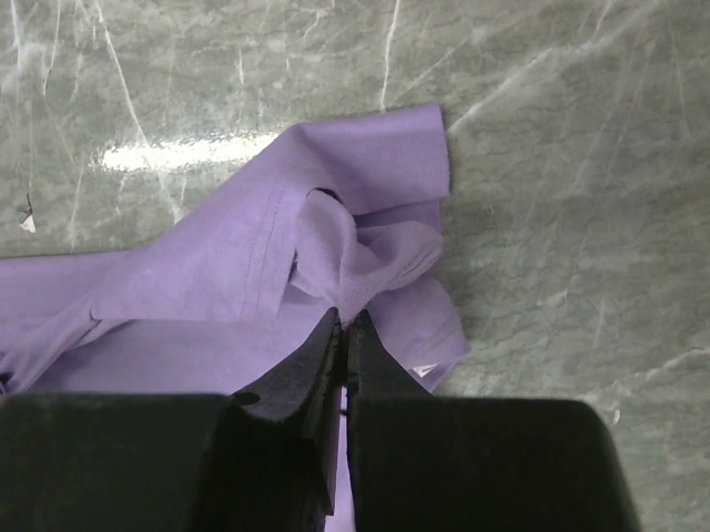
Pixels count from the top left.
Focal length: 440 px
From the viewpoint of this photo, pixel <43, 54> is 22.9 cm away.
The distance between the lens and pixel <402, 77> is 21.8 cm.
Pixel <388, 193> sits 22.6 cm from the camera.
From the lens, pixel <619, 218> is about 22.7 cm away.
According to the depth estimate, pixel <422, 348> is 21.5 cm from the camera.
